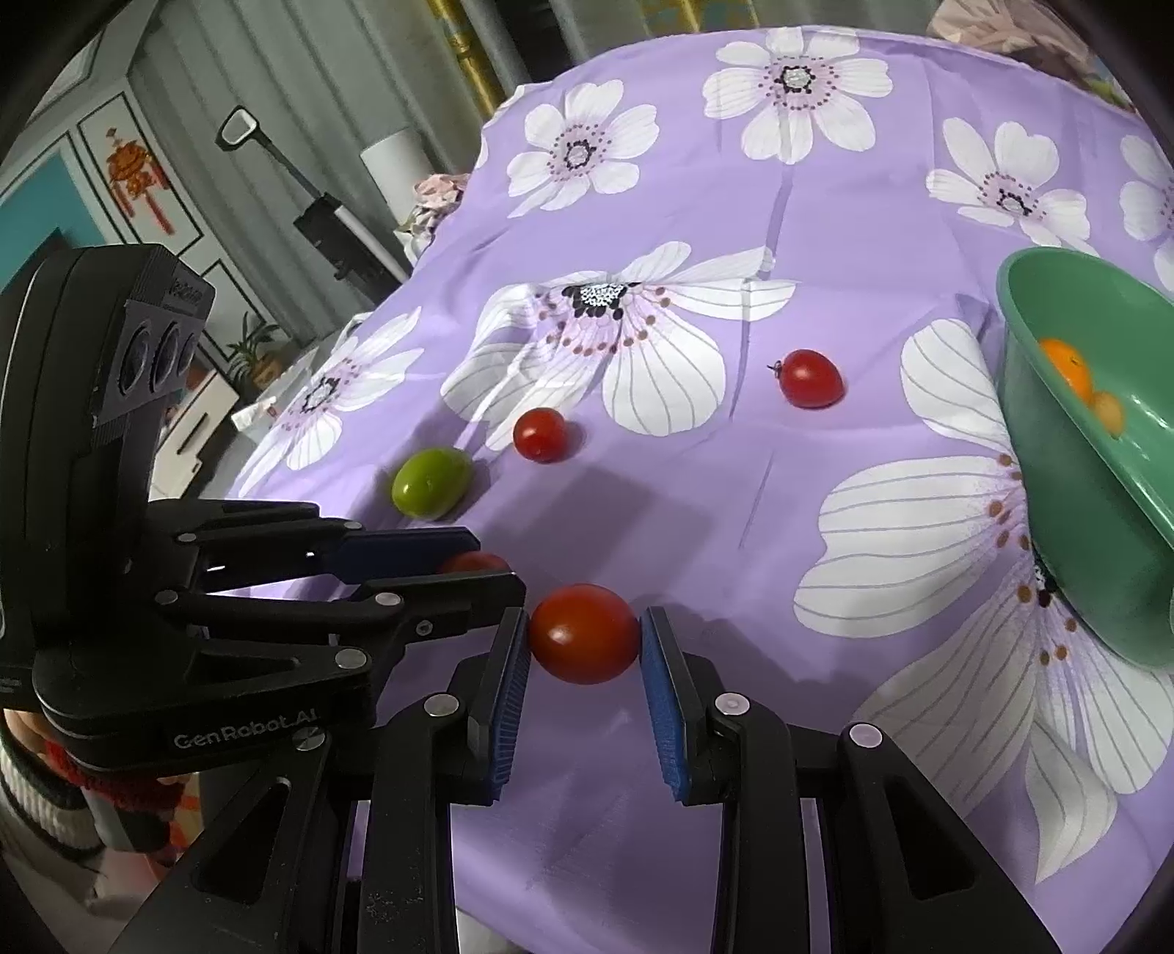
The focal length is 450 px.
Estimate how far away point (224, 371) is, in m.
1.61
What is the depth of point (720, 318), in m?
0.23
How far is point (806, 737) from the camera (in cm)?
6.9
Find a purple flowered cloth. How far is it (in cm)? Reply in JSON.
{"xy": [679, 213], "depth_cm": 37.6}
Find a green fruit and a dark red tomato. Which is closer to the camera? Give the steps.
Green fruit: pixel (434, 478), depth ≈ 20.9 cm
Dark red tomato: pixel (585, 634), depth ≈ 10.8 cm
Compare the depths: 10.8 < 20.9
Closer: dark red tomato
